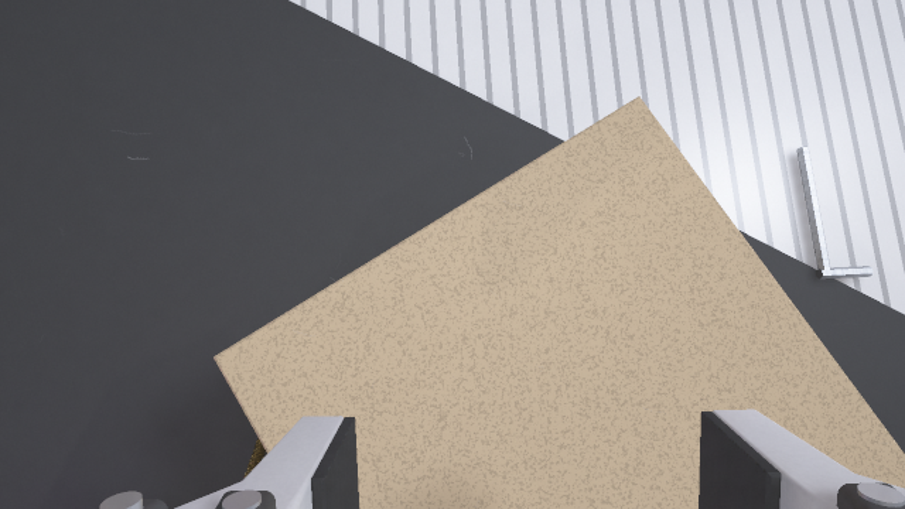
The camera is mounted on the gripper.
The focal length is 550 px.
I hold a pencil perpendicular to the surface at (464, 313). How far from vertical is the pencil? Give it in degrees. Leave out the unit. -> 0
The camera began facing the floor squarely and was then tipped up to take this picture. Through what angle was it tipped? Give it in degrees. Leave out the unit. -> 11
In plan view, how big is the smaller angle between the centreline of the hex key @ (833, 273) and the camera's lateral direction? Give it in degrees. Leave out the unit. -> 87
